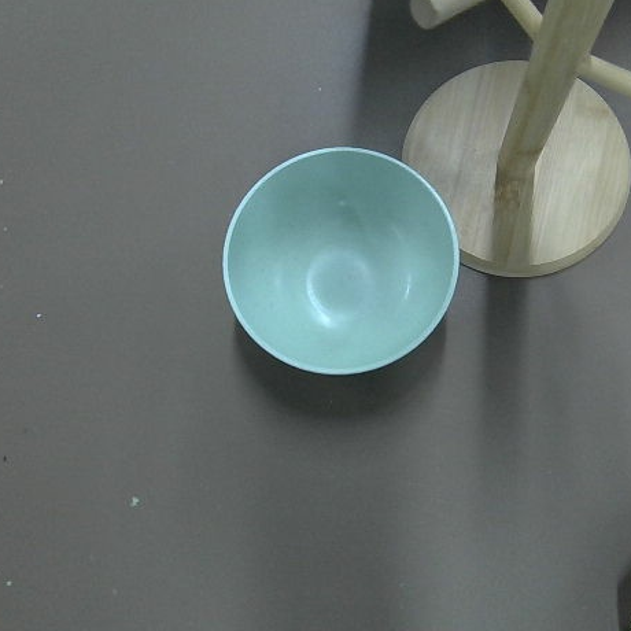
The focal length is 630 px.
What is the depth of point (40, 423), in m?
0.405
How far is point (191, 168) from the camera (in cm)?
44.1
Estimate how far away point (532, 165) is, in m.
0.399
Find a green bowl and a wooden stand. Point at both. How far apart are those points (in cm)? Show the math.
Green bowl: pixel (340, 247), depth ~ 41.1 cm
Wooden stand: pixel (527, 163), depth ~ 39.1 cm
Difference across the image ~ 12.6 cm
Depth difference = 41.1 - 39.1 = 2.0 cm
Distance = sqrt(difference across the image**2 + depth difference**2) = sqrt(12.6**2 + 2.0**2) = 12.8 cm
